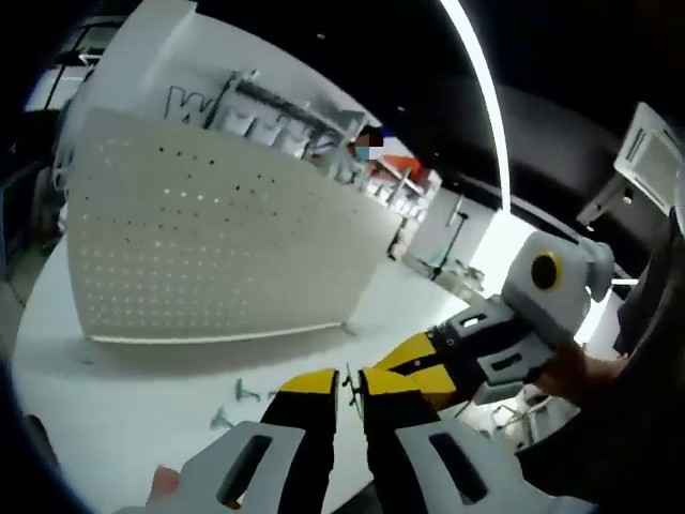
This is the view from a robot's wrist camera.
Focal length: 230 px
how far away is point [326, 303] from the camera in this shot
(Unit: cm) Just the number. 58.8
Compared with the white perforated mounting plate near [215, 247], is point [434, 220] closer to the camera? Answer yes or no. No.
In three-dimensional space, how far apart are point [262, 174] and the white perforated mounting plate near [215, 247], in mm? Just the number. 136
